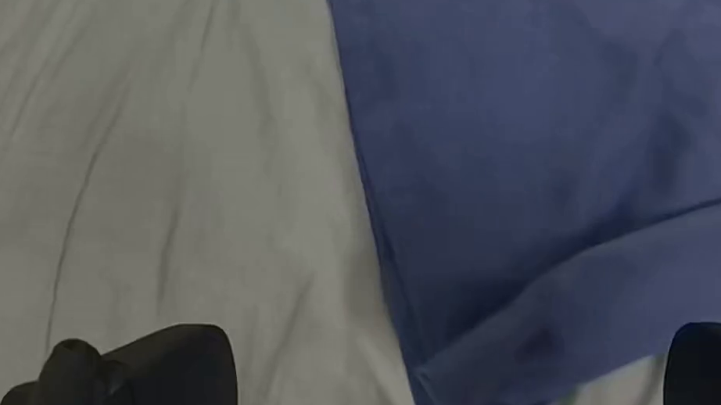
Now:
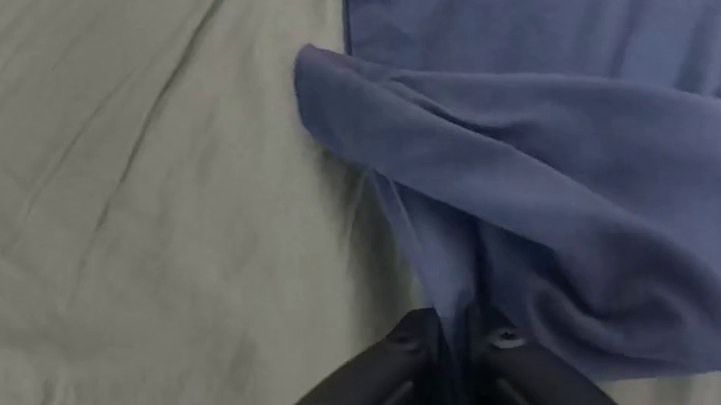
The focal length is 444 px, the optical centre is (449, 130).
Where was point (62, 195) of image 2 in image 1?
[155, 74]
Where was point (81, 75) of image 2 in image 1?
out of view
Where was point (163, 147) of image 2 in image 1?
[235, 17]
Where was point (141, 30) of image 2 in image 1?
out of view
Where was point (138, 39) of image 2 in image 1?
out of view
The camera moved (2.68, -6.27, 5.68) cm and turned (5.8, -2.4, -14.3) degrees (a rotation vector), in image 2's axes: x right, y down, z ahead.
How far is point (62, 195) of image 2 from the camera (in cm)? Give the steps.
Same point in image 1: (155, 74)
Lens distortion: too large to triangulate
Estimated depth ≈ 12.4 cm
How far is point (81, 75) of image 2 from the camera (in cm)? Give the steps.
Same point in image 1: out of view, so can't triangulate
Estimated depth ≈ 14.9 cm
